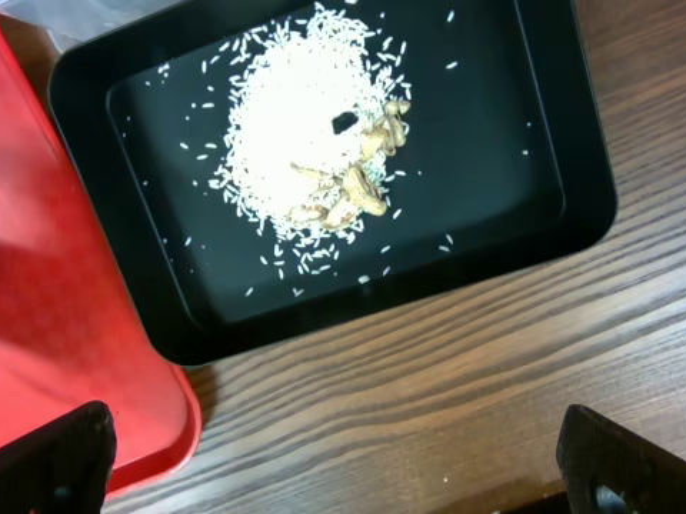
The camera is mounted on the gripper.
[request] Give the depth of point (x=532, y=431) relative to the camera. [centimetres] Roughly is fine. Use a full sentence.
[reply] Relative to the camera, point (x=532, y=431) sits at a depth of 31 cm.
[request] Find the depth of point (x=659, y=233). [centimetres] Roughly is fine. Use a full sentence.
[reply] In this image, the depth of point (x=659, y=233) is roughly 28 cm.
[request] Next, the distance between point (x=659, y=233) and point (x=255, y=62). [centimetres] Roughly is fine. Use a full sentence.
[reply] The real-world distance between point (x=659, y=233) and point (x=255, y=62) is approximately 26 cm.
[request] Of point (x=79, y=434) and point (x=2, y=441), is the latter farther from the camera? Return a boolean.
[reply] true
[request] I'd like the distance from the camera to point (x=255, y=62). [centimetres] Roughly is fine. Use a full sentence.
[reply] Along the camera's viewing axis, point (x=255, y=62) is 27 cm out.
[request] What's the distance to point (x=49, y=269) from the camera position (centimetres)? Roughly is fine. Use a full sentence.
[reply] Looking through the camera, point (x=49, y=269) is about 30 cm away.
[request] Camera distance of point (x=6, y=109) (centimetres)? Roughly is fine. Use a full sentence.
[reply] The camera sees point (x=6, y=109) at a depth of 28 cm.
